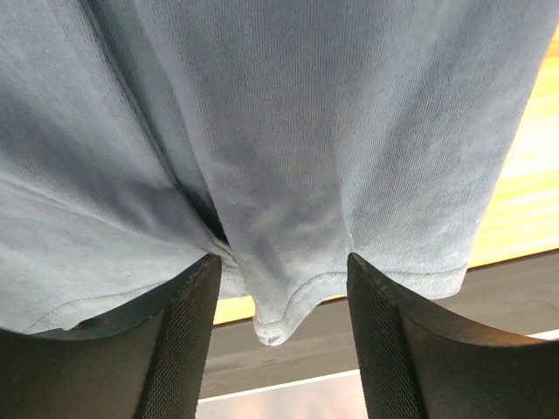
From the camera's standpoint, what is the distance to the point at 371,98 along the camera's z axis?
105 millimetres

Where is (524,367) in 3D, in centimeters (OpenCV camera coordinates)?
(3.0, 2.0, 4.3)

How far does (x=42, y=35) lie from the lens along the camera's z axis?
84 mm

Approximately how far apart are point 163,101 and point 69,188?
0.05 metres

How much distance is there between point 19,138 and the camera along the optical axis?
0.10 metres

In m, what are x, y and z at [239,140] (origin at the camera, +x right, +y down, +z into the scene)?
(-0.015, -0.023, 0.109)

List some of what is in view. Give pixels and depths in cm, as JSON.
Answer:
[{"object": "hem", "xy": [279, 314], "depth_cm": 18.3}]

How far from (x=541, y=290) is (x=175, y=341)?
0.23 meters

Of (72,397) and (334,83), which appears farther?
(334,83)

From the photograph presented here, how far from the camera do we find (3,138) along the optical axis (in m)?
0.10

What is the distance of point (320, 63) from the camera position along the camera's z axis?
3.72 inches

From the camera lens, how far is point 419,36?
9.3 cm

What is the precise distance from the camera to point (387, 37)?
0.300 feet

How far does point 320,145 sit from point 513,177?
0.291 feet

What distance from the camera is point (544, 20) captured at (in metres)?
0.09

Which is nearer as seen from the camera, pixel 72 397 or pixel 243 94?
pixel 72 397

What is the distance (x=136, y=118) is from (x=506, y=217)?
0.17 metres
